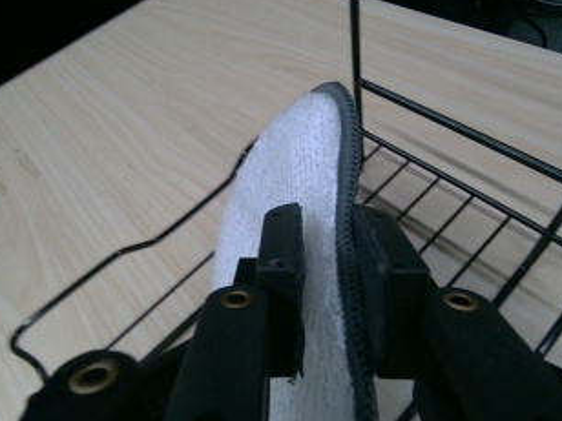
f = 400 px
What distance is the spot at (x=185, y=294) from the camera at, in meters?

0.222 m

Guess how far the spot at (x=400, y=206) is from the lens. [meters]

0.225 m

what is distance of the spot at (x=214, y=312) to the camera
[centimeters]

6.6 cm

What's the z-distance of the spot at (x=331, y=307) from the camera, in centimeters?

8.7 cm

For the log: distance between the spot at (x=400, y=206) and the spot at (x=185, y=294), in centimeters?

13.1 cm

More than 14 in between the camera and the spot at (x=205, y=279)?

no

